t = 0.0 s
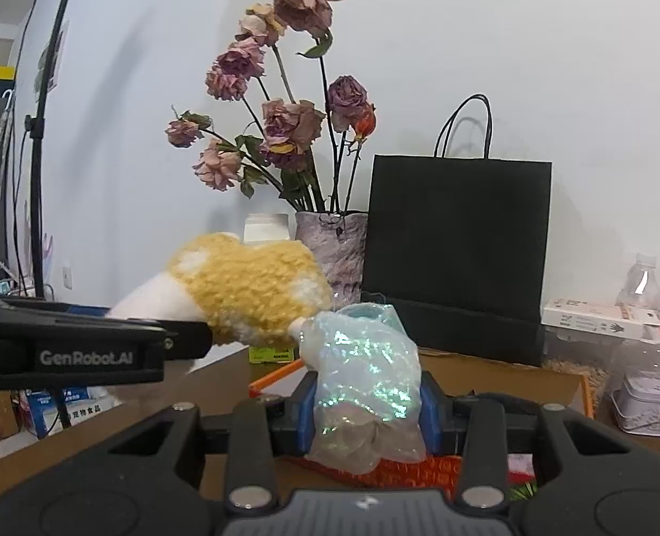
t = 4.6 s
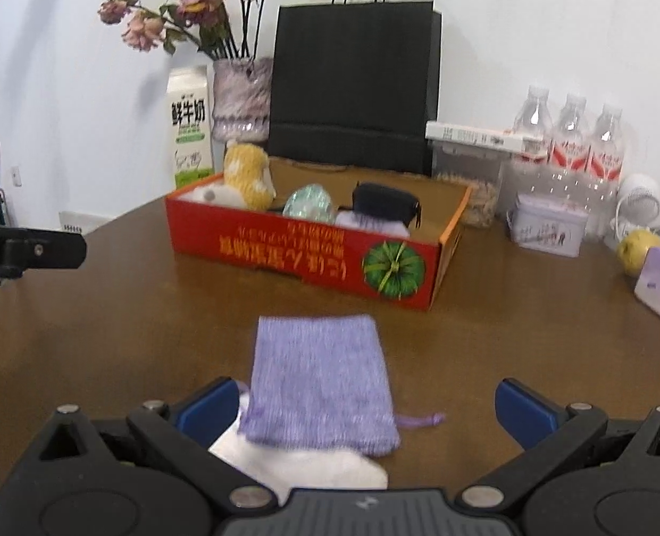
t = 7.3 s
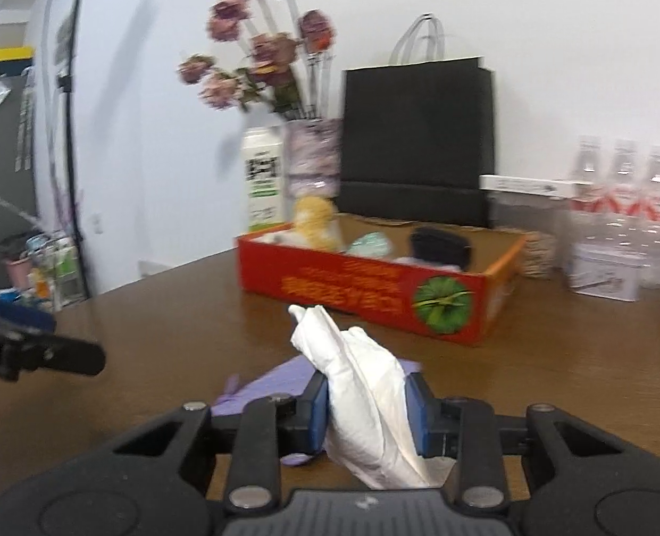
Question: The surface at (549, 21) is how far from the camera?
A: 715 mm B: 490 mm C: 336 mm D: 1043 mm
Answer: B

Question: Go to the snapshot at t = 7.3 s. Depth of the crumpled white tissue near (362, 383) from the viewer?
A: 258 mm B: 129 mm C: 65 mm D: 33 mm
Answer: B

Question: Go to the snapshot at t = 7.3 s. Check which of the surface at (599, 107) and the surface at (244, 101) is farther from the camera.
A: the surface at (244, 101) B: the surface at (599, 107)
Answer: A

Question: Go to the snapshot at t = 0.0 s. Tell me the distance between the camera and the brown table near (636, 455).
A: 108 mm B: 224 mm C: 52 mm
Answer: C

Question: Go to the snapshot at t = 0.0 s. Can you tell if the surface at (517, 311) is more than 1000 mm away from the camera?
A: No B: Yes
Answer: A

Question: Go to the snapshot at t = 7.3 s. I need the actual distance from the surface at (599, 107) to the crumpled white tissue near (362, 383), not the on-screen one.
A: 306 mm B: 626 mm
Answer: B

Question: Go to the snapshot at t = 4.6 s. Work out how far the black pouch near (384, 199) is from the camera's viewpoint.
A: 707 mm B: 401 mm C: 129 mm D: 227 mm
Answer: B

